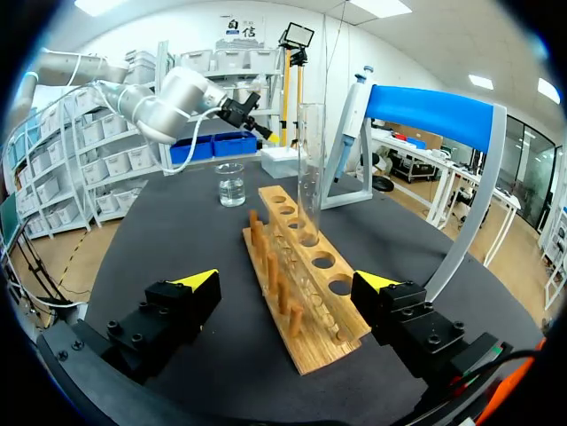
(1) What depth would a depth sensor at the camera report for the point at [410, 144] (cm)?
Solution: 159.8 centimetres
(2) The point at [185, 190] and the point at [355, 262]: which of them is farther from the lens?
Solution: the point at [185, 190]
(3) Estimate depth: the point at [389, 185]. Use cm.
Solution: 162.5 centimetres
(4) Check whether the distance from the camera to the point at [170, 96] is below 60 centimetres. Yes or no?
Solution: yes
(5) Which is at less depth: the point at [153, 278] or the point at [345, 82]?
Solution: the point at [153, 278]
